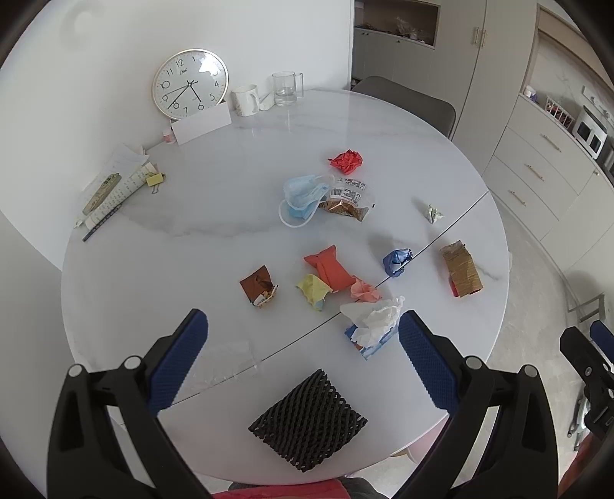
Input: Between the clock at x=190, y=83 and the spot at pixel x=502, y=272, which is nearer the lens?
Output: The spot at pixel x=502, y=272
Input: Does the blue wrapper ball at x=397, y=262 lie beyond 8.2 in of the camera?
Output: Yes
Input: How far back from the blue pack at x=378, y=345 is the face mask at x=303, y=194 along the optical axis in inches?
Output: Approx. 6.7 in
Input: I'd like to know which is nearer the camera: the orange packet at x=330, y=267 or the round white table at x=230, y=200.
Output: The orange packet
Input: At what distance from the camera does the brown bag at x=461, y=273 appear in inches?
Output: Approx. 13.2 in
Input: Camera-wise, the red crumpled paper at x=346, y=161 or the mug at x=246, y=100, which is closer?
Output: The red crumpled paper
